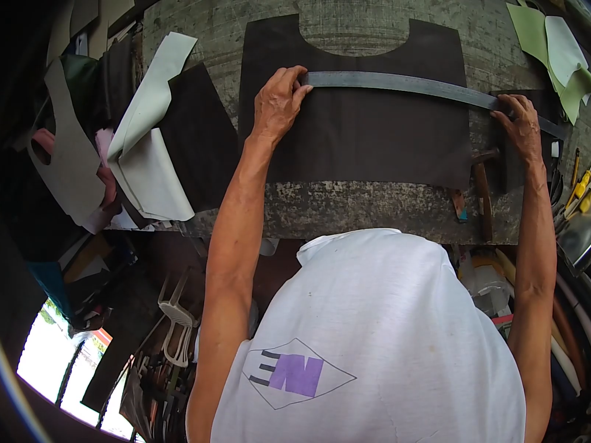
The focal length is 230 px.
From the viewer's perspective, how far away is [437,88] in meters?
0.282

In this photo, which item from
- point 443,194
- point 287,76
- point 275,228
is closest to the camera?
point 287,76

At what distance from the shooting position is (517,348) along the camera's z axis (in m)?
0.150

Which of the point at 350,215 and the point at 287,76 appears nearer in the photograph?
the point at 287,76

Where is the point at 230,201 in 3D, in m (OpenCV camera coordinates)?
(-0.094, -0.030, 0.319)

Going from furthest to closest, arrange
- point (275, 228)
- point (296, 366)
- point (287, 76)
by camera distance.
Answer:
point (275, 228) → point (287, 76) → point (296, 366)

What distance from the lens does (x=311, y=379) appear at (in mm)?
172

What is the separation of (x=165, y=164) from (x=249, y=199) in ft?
0.997

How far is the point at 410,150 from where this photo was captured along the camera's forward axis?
36.9 cm

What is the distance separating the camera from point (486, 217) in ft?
1.219

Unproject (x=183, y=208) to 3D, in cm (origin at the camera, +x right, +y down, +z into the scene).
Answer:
(-28.1, -3.5, 52.0)

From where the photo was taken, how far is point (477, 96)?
0.857 feet

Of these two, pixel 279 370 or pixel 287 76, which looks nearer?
pixel 279 370

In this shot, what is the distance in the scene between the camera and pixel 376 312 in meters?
0.215

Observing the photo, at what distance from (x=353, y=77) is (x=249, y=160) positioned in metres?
0.222

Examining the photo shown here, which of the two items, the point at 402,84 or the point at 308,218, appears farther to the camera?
the point at 308,218

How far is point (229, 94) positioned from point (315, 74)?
0.546ft

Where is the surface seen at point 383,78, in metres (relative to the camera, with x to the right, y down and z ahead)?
(0.137, -0.243, 0.304)

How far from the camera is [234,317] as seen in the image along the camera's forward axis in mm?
257

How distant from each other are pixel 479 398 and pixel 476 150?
42.4 centimetres

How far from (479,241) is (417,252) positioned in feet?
1.000

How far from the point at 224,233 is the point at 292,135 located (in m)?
0.223

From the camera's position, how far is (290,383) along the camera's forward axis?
0.570ft
